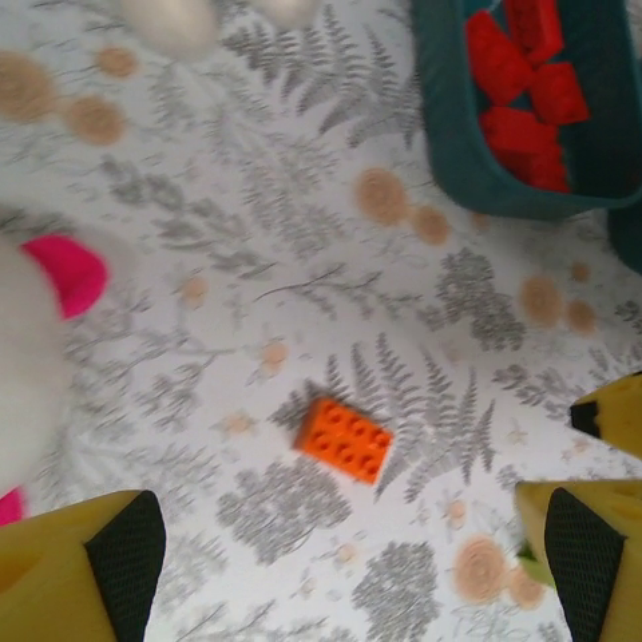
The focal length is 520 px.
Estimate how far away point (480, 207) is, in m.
0.36
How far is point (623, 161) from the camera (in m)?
0.38
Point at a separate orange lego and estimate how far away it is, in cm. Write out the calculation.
Position in the image: (341, 438)
Edges: (306, 420), (384, 458)
Size in the image = √((384 - 306)² + (458 - 420)²) = 87 px
Physical size ≈ 5.0 cm
Depth = focal length × physical size / size in the image = 520 × 5.0 / 87 = 29.9 cm
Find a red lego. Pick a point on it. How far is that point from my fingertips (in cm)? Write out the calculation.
Where the fingertips would meet: pixel (354, 512), depth ≈ 9.4 cm
Red lego: pixel (555, 90), depth ≈ 40.4 cm
Forward = object depth - fingertip depth = 40.4 - 9.4 = 31.0 cm
Right of the fingertips ≈ 16.4 cm
Down from the fingertips ≈ -21.5 cm
Straight-line distance = √(forward² + right² + down²) = √(31.0² + 16.4² + (-21.5)²) = 41.1 cm
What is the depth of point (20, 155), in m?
0.26
